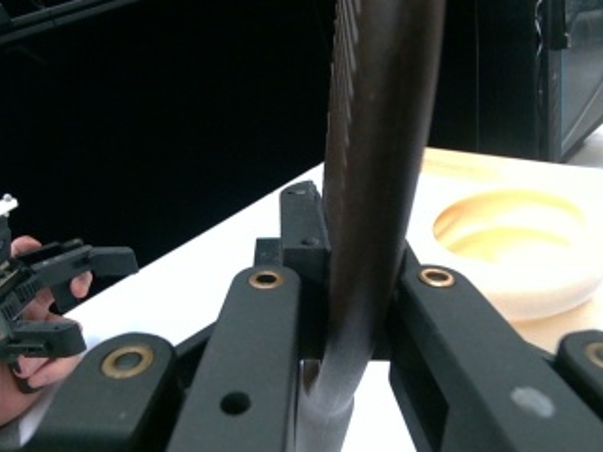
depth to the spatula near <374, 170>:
6 cm
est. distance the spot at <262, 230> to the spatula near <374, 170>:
46 cm
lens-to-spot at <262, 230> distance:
51 cm
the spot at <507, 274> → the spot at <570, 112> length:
169 cm
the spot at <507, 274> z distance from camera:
20 cm
